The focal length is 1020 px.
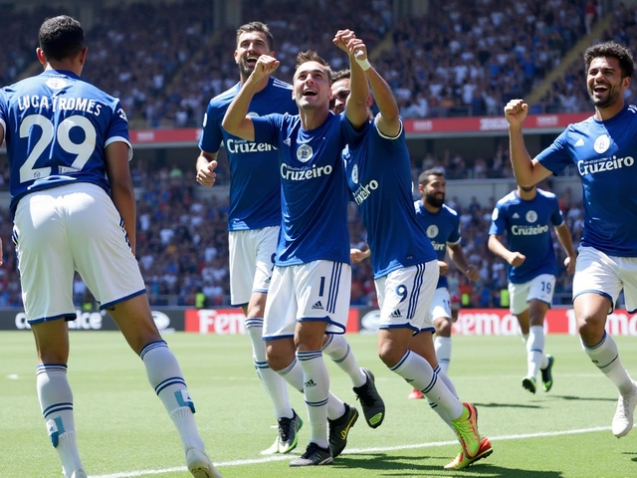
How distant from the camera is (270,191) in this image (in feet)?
25.1

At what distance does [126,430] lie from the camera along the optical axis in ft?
26.8

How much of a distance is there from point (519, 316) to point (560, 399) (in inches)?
88.2

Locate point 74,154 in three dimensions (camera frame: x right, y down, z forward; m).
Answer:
(-1.27, -0.44, 5.30)

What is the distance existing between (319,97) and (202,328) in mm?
23913

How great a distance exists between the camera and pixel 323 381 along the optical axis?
6.51 metres

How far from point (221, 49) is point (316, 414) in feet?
120

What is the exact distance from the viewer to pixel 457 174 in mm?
35906

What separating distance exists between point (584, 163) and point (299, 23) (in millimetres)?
35763

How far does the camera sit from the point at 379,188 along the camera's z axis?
636cm

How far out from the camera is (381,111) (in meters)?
6.08

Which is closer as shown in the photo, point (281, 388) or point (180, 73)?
point (281, 388)

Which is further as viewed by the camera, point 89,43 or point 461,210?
point 89,43

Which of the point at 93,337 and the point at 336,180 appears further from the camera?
the point at 93,337

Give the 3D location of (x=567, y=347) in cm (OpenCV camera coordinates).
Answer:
(507, 219, 2066)

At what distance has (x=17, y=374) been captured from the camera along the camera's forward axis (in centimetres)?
1466

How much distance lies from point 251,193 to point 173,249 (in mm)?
28861

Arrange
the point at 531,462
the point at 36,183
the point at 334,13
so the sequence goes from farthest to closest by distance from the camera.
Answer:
the point at 334,13 > the point at 531,462 > the point at 36,183

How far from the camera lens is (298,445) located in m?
7.43

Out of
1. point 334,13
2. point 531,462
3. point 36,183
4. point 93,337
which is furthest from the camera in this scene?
point 334,13

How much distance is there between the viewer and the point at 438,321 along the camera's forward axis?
11.3 m

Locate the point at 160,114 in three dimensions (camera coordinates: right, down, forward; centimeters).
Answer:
(-626, -495, 4031)

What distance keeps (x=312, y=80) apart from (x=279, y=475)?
244 centimetres
